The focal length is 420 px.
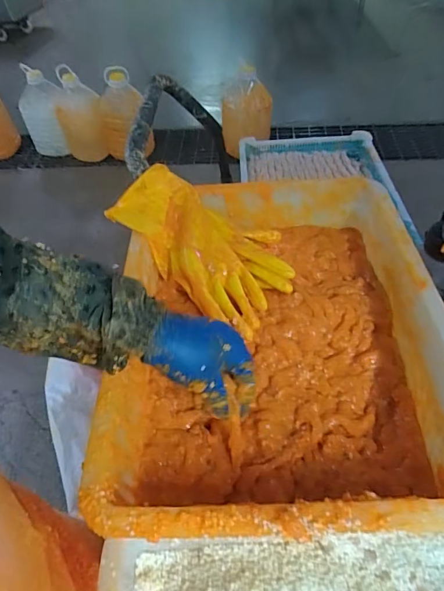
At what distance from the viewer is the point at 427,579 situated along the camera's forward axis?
336 mm

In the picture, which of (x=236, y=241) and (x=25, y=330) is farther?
(x=236, y=241)

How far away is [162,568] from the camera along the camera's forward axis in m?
0.39

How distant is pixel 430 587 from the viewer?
13.11 inches

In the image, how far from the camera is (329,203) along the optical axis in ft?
2.45

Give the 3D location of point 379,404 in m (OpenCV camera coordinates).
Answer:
(0.205, 0.142, 0.553)

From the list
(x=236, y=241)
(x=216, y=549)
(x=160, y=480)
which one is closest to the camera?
(x=216, y=549)

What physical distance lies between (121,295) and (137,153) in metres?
0.57

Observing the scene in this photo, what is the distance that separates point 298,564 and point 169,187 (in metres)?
0.56

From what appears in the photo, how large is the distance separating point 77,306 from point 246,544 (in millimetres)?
265

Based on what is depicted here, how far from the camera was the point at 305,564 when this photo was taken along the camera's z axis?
0.37m

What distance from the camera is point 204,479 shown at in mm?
473

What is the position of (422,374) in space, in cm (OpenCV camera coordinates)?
(25.0, 9.9, 52.9)

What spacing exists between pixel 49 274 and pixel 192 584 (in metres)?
0.30

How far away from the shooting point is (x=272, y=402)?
0.54 m

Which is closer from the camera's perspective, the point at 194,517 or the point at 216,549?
the point at 194,517

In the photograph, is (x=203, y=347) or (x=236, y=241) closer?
(x=203, y=347)

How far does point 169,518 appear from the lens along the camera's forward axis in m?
0.35

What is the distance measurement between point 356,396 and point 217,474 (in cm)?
20.9

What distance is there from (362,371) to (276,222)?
0.32 metres

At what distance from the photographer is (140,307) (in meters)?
0.38

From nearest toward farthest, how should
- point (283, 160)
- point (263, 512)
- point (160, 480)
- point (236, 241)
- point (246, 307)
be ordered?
point (263, 512), point (160, 480), point (246, 307), point (236, 241), point (283, 160)

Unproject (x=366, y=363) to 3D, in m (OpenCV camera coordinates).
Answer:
(0.194, 0.090, 0.568)
